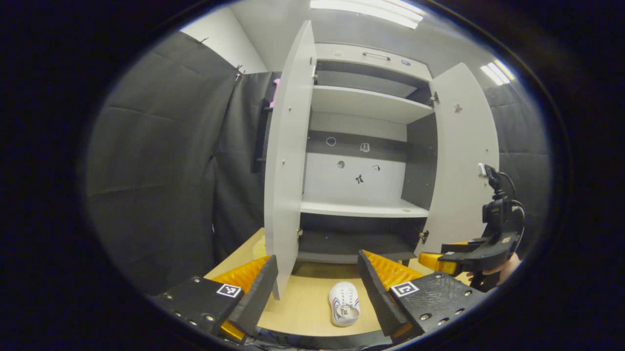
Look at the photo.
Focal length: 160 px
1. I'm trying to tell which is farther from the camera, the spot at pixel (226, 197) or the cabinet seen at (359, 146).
the spot at pixel (226, 197)
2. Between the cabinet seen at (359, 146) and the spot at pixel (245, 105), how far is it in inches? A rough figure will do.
~28 in
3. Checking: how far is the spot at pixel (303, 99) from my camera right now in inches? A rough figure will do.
~13 in
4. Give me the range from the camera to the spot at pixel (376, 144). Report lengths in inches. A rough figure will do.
~26 in
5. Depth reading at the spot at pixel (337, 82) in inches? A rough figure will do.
~25 in
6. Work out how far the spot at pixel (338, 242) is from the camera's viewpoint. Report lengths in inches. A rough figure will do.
~24 in
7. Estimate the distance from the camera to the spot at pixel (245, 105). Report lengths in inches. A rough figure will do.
~30 in
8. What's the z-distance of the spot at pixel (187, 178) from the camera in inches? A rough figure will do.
~29 in
